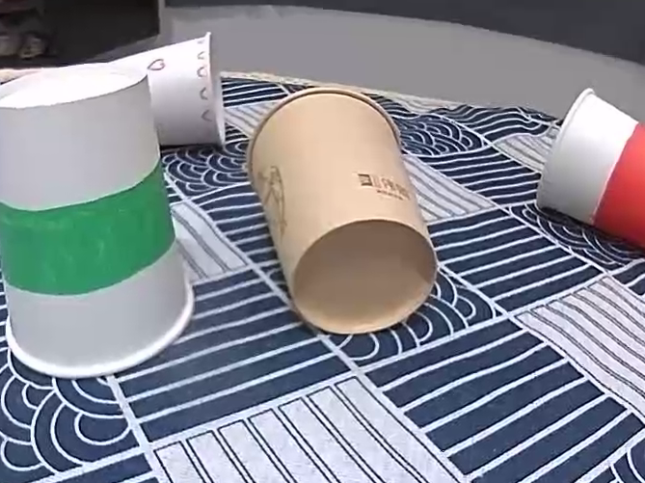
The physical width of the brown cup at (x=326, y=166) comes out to 5.1 cm.
